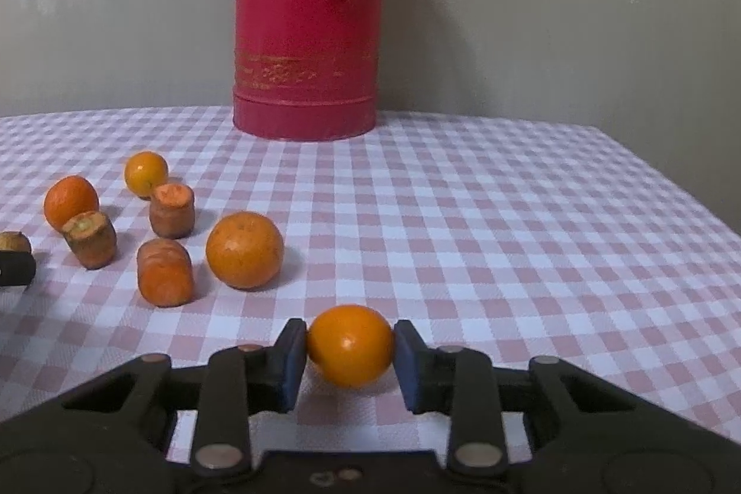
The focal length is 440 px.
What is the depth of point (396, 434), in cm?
15.2
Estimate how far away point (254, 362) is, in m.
0.102
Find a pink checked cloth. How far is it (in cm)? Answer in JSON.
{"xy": [516, 239], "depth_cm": 28.1}
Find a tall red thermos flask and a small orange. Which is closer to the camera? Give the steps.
Tall red thermos flask: at (313, 44), depth ≈ 37.3 cm
Small orange: at (349, 340), depth ≈ 13.5 cm
Comparison: 13.5 < 37.3
Answer: small orange
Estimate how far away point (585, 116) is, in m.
0.561
